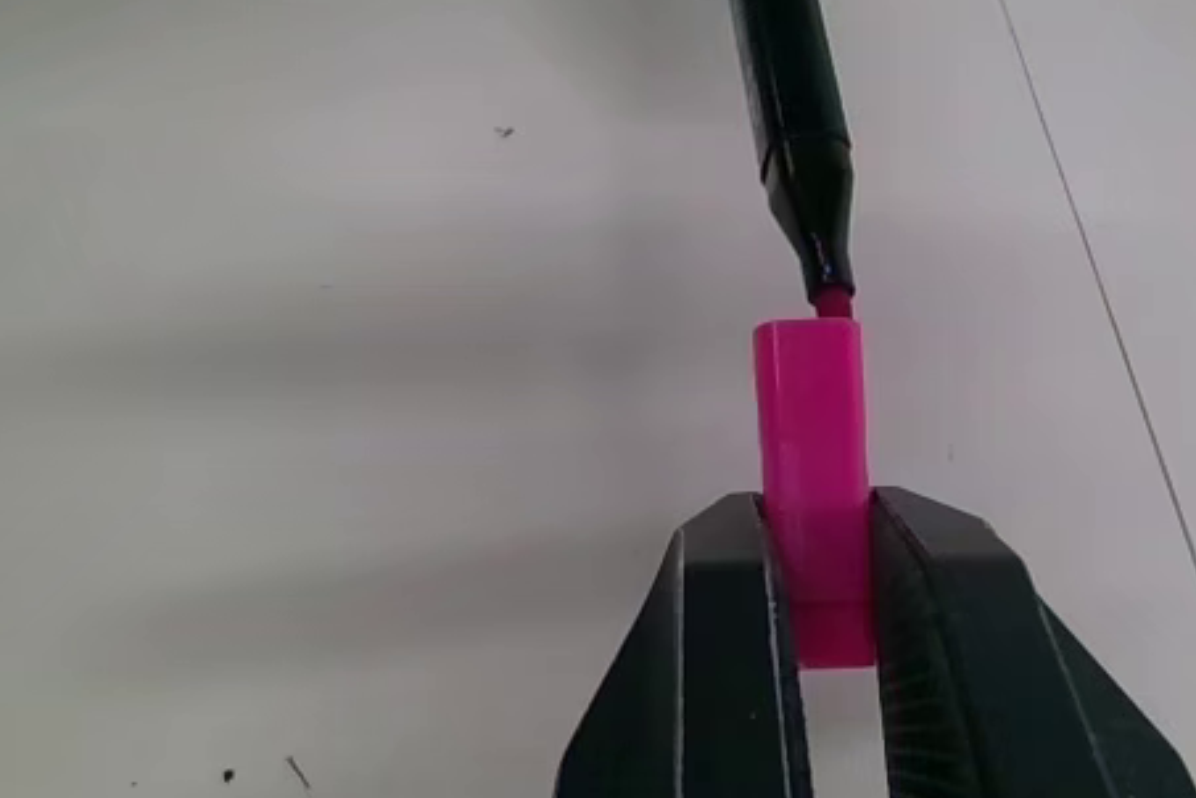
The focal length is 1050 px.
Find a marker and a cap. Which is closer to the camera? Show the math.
Marker: pixel (782, 77), depth ≈ 13.6 cm
Cap: pixel (811, 445), depth ≈ 9.8 cm
Comparison: 9.8 < 13.6
Closer to the camera: cap
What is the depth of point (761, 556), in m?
0.081
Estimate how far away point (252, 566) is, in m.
0.170
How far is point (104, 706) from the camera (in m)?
0.155
